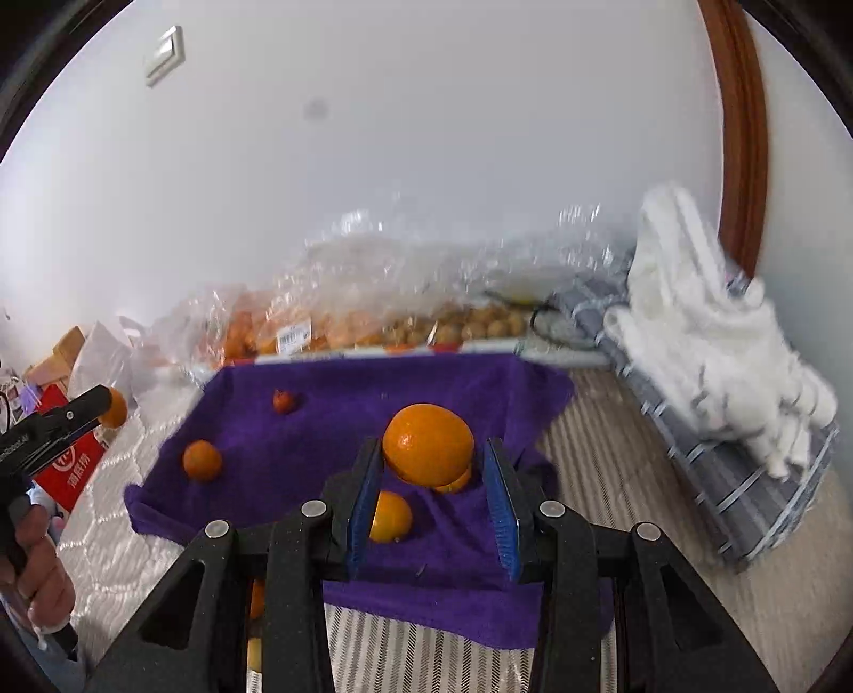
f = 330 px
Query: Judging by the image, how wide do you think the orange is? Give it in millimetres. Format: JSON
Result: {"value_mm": 33}
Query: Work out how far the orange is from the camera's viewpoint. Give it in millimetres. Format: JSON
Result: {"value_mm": 108}
